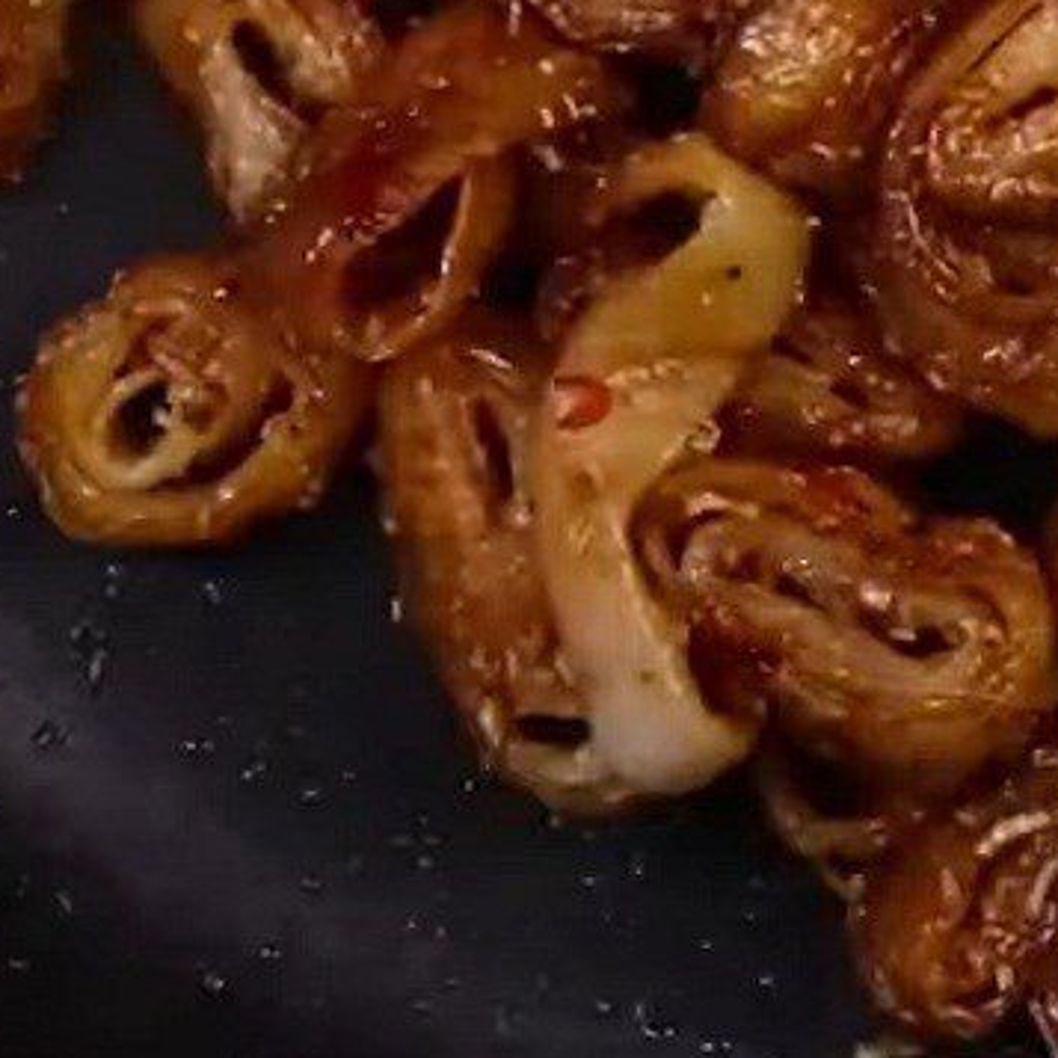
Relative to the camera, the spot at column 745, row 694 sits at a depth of 0.408 m.
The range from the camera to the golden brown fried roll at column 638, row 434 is 0.403 m.
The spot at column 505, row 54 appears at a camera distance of 0.408 m.
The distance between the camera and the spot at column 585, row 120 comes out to 0.411 m.
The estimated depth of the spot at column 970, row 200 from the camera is 0.401 m.
